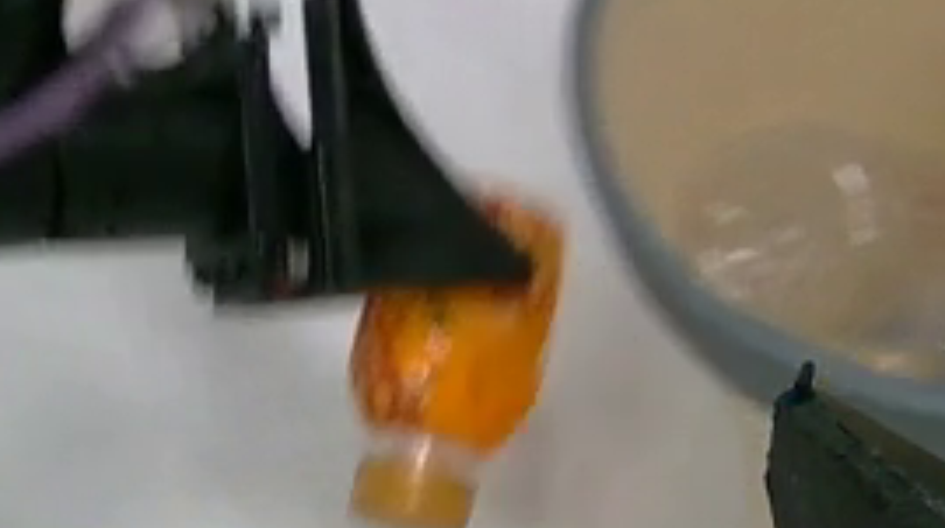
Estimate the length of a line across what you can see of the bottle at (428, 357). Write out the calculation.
Real span: about 6.1 cm
Edges: (354, 343), (539, 380)
Span in pixels = sqrt((539 - 354)^2 + (380 - 343)^2) = 189 px
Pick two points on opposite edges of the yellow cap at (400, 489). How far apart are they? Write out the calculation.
Real span: about 3.9 cm
Edges: (354, 479), (470, 505)
Span in pixels = sqrt((470 - 354)^2 + (505 - 479)^2) = 119 px
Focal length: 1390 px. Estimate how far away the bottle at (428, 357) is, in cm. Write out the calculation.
Depth = focal length * real span / span in pixels = 1390 * 6.1 / 189 = 44.9 cm
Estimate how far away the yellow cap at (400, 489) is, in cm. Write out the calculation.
Depth = focal length * real span / span in pixels = 1390 * 3.9 / 119 = 45.6 cm
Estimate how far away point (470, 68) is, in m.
0.73
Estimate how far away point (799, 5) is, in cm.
40.8
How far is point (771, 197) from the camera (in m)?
0.38
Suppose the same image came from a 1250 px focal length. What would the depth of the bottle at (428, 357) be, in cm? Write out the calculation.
Depth = focal length * real span / span in pixels = 1250 * 6.1 / 189 = 40.3 cm
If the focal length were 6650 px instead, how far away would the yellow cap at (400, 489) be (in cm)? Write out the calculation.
Depth = focal length * real span / span in pixels = 6650 * 3.9 / 119 = 217.9 cm
